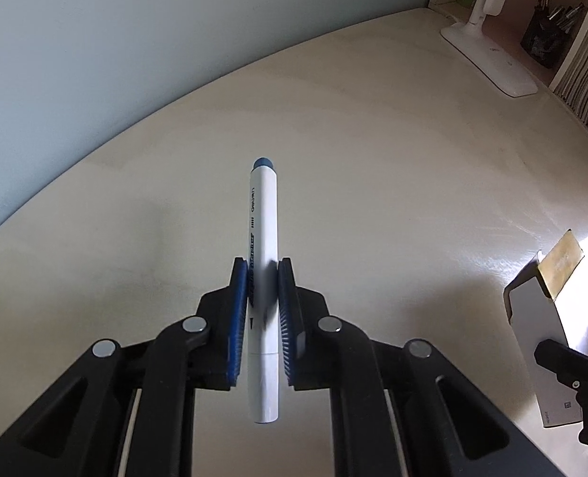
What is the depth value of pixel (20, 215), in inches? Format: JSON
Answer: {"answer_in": 5.5}
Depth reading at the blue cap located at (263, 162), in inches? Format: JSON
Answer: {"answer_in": 5.1}
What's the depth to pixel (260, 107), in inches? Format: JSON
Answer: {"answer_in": 7.7}
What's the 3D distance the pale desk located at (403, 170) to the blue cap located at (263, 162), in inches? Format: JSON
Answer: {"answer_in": 4.1}
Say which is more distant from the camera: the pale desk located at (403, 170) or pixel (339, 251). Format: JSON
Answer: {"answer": "pale desk located at (403, 170)"}
